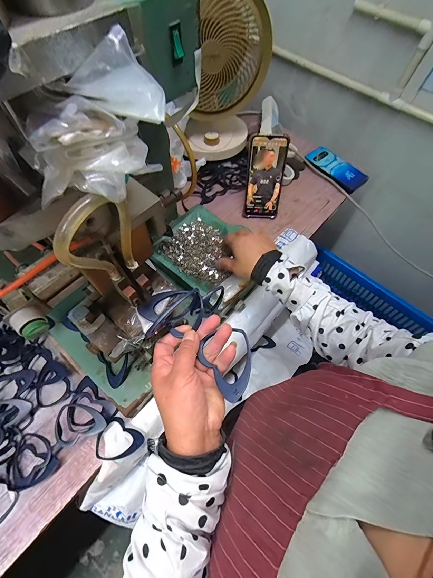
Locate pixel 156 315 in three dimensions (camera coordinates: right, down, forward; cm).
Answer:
(-6.9, 3.1, 30.4)

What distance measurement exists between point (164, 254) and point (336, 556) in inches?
16.86

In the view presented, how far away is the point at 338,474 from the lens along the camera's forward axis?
211 mm

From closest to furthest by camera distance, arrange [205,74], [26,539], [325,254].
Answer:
[26,539], [205,74], [325,254]

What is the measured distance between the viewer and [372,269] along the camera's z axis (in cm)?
122.0

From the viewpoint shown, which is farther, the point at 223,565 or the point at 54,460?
the point at 54,460

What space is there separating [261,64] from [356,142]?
1.953 ft

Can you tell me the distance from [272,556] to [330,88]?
1.050m

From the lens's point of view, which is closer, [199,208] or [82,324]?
[82,324]

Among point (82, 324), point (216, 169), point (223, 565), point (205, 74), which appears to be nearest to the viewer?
point (223, 565)

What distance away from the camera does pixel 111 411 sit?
420 millimetres

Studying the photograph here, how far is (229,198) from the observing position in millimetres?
646

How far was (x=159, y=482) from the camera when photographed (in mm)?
226

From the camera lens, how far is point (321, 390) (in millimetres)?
286

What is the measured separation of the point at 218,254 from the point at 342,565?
41.0 cm

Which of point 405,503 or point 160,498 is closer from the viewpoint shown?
point 405,503

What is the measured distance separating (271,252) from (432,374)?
239 millimetres

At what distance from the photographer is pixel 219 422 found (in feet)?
0.817

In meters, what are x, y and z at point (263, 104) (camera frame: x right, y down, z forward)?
(0.138, -0.533, 0.762)

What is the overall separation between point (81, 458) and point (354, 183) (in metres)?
0.830

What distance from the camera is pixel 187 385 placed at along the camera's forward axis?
0.790 ft

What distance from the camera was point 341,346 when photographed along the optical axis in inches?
15.38

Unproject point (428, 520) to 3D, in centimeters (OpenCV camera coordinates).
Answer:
(13.2, 14.4, 16.4)
